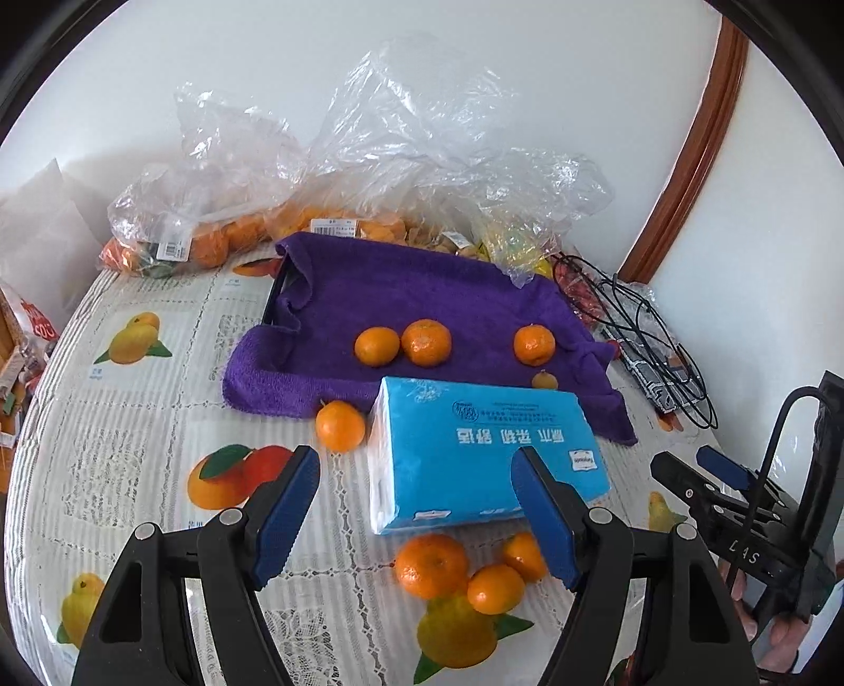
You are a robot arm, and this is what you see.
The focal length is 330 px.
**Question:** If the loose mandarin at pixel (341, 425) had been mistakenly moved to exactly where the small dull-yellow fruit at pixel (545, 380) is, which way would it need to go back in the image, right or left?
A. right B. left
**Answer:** B

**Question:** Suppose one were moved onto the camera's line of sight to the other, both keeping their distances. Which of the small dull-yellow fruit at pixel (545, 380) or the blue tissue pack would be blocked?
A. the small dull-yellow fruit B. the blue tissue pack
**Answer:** A

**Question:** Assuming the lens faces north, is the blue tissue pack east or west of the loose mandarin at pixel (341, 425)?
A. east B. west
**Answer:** A

